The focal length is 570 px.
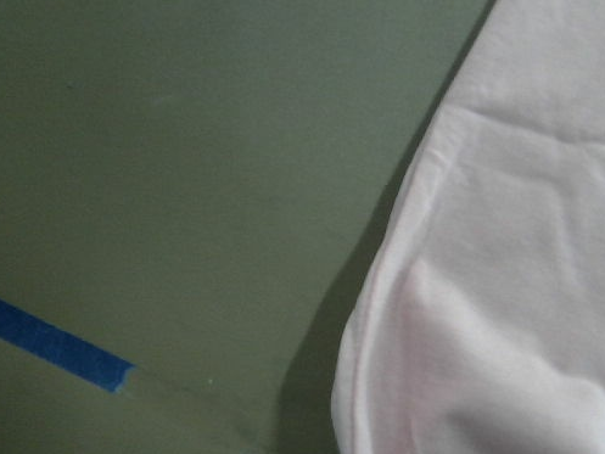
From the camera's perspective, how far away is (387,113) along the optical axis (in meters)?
0.171

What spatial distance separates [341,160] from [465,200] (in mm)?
40

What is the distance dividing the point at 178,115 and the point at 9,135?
53 millimetres

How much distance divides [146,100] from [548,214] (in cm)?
12.8

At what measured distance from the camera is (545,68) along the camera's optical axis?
0.559ft

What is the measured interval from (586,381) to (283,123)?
0.393ft

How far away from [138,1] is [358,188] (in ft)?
0.293

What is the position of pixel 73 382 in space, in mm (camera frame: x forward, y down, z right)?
(176, 48, -70)

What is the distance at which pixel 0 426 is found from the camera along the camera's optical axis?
0.579 feet

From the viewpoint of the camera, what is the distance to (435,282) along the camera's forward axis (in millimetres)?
169

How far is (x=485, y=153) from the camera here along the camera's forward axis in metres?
0.171

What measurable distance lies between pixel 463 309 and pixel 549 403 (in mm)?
36

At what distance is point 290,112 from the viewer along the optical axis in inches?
6.78

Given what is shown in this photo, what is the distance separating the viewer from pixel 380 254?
0.171 metres

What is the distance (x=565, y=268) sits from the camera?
0.170 m

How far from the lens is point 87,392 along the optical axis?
0.176m

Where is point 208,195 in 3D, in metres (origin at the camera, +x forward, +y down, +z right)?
(0.173, -0.010, -0.029)

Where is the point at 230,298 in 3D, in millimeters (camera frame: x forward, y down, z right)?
(174, 22, -22)
